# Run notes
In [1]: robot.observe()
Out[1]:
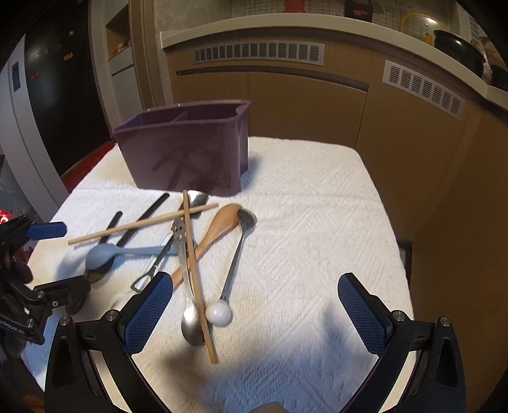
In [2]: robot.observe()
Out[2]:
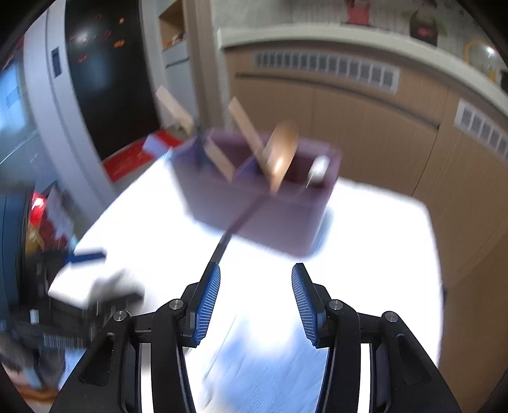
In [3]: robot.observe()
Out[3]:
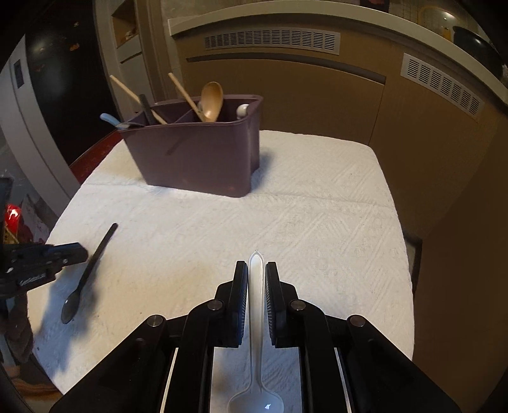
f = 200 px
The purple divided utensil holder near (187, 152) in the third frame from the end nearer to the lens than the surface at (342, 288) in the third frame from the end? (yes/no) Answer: No
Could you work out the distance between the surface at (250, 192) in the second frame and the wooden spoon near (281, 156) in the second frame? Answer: 2.4 inches
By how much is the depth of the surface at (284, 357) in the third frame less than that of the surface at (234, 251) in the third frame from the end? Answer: 2.6 inches
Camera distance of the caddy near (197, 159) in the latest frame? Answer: 8.4 inches
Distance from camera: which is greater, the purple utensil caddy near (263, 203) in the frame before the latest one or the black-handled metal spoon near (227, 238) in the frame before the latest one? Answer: The black-handled metal spoon
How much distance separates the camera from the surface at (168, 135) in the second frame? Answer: 74.0 inches
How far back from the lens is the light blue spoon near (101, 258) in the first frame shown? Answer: 6.7 inches
